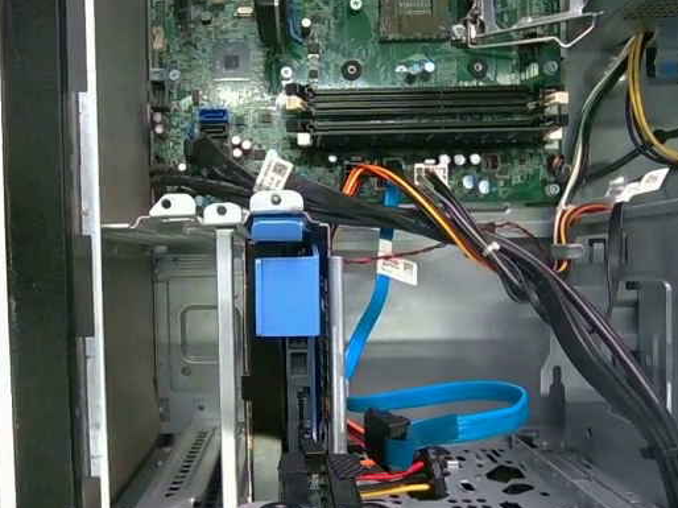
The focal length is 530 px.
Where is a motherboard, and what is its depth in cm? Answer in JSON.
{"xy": [326, 60], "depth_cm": 31.2}
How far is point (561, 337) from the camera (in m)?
0.220
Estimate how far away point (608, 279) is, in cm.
24.6
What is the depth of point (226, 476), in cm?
17.9
